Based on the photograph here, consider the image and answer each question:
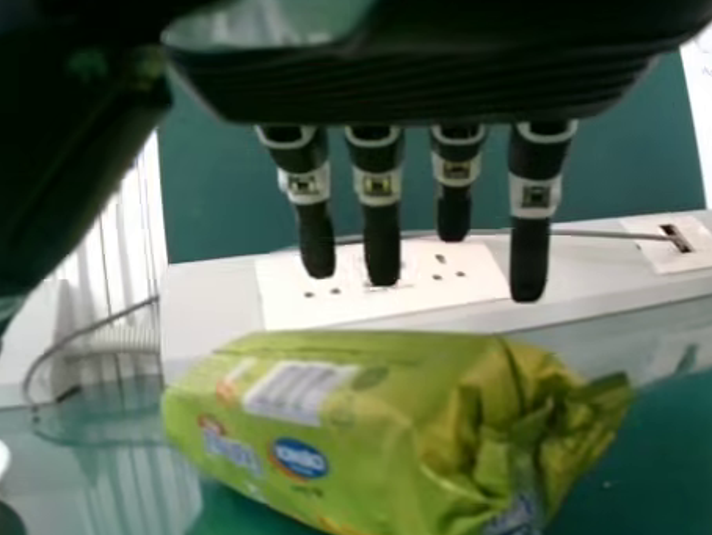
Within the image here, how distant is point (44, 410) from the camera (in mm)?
416

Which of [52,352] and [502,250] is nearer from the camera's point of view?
[52,352]

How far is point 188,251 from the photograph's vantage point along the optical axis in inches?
22.38

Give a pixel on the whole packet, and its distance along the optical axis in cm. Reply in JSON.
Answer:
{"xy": [378, 438], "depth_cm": 10.4}

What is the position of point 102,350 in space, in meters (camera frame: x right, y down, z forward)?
(-0.229, 0.074, 0.507)

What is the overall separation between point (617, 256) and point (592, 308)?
0.074 m

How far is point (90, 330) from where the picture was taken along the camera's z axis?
499 mm

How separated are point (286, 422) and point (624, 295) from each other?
49.6 centimetres

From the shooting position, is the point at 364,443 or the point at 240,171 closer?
the point at 364,443

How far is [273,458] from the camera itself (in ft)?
0.439

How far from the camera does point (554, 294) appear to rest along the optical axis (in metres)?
0.533

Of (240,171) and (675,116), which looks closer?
(240,171)

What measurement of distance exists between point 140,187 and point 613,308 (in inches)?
18.81

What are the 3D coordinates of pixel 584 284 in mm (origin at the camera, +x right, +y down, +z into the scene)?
(219, 16, 541)

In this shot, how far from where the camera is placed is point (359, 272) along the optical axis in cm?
53.4

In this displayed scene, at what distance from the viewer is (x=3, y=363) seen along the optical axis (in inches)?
17.34

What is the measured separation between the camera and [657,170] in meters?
0.673

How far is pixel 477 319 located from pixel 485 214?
0.510ft
